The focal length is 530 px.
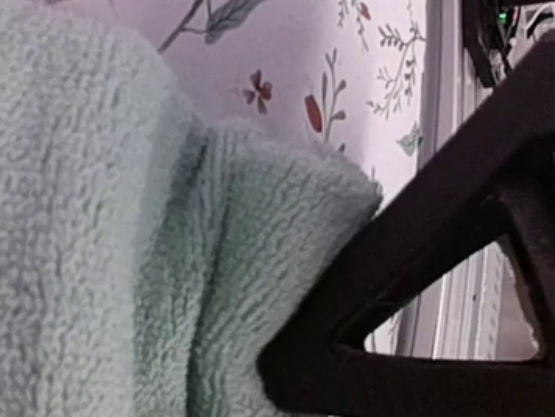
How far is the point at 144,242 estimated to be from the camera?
0.08 metres

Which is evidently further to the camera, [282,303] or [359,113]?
[359,113]

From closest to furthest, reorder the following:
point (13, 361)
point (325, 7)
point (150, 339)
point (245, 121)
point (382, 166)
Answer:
1. point (13, 361)
2. point (150, 339)
3. point (245, 121)
4. point (325, 7)
5. point (382, 166)

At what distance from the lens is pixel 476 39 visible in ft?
0.98

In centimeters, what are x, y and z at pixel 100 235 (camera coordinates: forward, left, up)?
(7.1, 2.5, -0.4)

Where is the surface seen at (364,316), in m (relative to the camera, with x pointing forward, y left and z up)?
(0.089, -0.015, -0.018)

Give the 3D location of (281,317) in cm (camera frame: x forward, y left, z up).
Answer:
(9.1, -0.1, -1.9)

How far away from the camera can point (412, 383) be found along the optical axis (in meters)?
0.08

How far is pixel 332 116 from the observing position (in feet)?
0.51

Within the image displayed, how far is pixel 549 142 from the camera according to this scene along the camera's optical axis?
75mm

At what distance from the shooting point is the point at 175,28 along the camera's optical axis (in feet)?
0.34

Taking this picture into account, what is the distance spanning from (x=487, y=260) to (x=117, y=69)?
0.890ft

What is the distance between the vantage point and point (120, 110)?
7.5cm

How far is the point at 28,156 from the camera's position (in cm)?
6.4

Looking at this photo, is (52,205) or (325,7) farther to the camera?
(325,7)

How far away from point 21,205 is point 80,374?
0.02 meters

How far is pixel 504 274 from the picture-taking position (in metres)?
0.35

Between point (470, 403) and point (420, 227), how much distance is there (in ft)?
0.10

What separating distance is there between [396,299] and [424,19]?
19.3 centimetres

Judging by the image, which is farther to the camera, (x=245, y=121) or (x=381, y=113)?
(x=381, y=113)

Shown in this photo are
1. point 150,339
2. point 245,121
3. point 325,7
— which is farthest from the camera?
point 325,7

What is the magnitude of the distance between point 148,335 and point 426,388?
0.147ft
